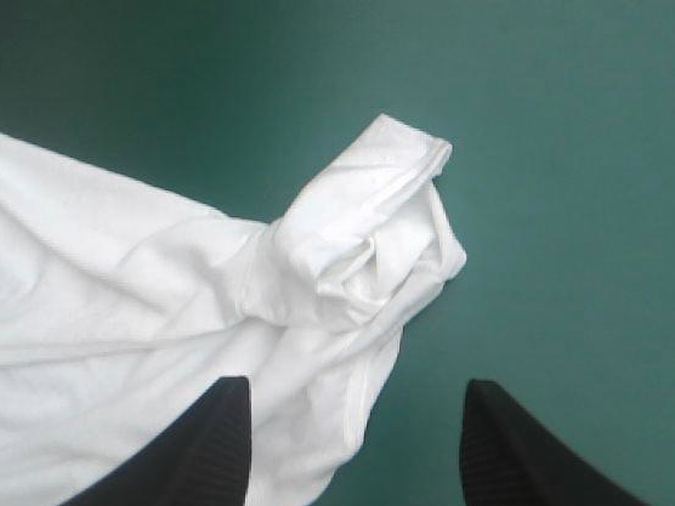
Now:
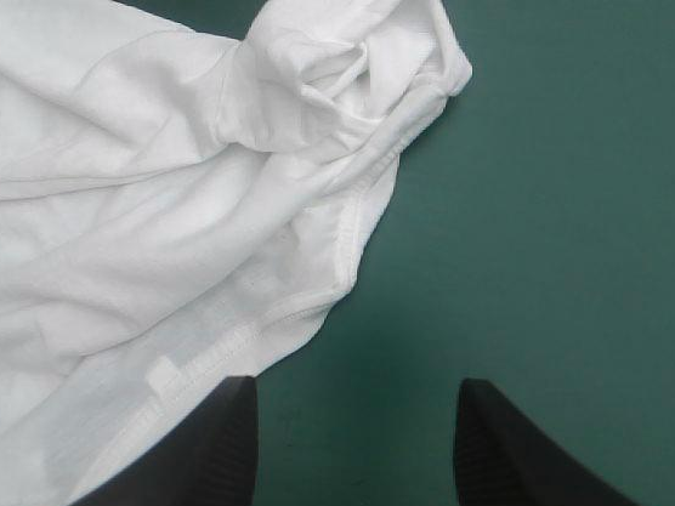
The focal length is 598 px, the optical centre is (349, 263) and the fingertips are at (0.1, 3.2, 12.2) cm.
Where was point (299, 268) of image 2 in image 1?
[310, 430]
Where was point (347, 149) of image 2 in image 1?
[356, 325]
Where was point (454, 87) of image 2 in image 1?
[451, 274]
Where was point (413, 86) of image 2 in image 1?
[415, 270]
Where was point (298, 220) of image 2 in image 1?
[311, 387]
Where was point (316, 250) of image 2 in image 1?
[326, 414]
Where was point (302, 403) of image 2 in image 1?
out of view
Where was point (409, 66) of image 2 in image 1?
[411, 254]
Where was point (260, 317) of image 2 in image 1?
[274, 473]
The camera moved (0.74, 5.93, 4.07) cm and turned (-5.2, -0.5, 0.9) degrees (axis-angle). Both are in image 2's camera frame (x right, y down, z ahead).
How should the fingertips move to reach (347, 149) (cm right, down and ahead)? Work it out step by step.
Same point in image 1: (356, 325)
Lens distortion: small
Corrected for the turn = (356, 325) rotated by (5.2, 0.5, -0.9) degrees = (362, 270)
Disparity in y = 270 - 149 = 121 px
Pixels from centre = 270 - 263 = 7 px
Depth = (focal length · move down - pixels from centre · move ahead) / disparity = (598 · 5.93 - 7 · 4.07) / 121 = (3546.14 - 28.49) / 121 = 3517.65 / 121 = 29.1 cm
Right of the camera = (x - centre x) · depth / focal length = (347 - 349) · 29.1 / 598 = -0.1 cm
Down from the camera = (y - centre y) · depth / focal length = (149 - 263) · 29.1 / 598 = -5.5 cm
From the fingertips = (right, down, depth) - fingertips = (-0.1, -5.5, 29.1) - (0.1, 3.2, 12.2) = (-0.2, -8.7, 16.9) cm
Would closing now pinch that exact spot? no
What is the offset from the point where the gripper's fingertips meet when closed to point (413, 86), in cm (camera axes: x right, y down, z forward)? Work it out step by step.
Same point in image 1: (415, 270)
Lens distortion: small
Corrected for the turn = (415, 270) rotated by (5.2, 0.5, -0.9) degrees = (420, 215)
Disparity in y = 215 - 86 = 129 px
Pixels from centre = 215 - 263 = -48 px
Depth = (focal length · move down - pixels from centre · move ahead) / disparity = (598 · 5.93 - (-48) · 4.07) / 129 = (3546.14 - (-195.36)) / 129 = 3741.5 / 129 = 29.0 cm
Right of the camera = (x - centre x) · depth / focal length = (413 - 349) · 29.0 / 598 = 3.1 cm
Down from the camera = (y - centre y) · depth / focal length = (86 - 263) · 29.0 / 598 = -8.6 cm
From the fingertips = (right, down, depth) - fingertips = (3.1, -8.6, 29.0) - (0.1, 3.2, 12.2) = (3.0, -11.8, 16.8) cm
Would closing now pinch that exact spot? no
